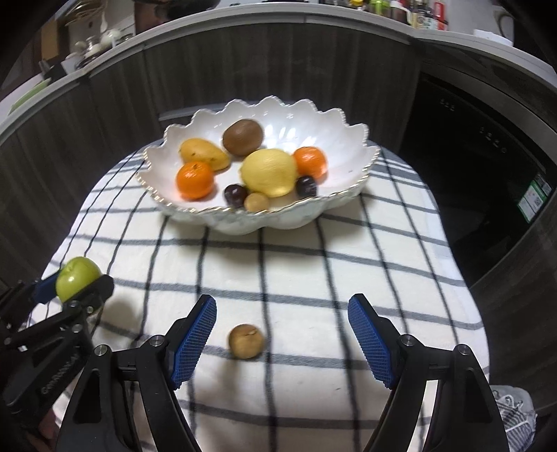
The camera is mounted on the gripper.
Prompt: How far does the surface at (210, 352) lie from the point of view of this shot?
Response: 14.6 centimetres

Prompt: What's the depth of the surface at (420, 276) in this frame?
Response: 18.6 centimetres

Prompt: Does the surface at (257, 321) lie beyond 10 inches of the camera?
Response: no

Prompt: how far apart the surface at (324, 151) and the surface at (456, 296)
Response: 25.8 centimetres

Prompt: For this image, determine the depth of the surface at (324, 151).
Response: 28.9 centimetres

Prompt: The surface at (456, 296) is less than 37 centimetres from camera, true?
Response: yes

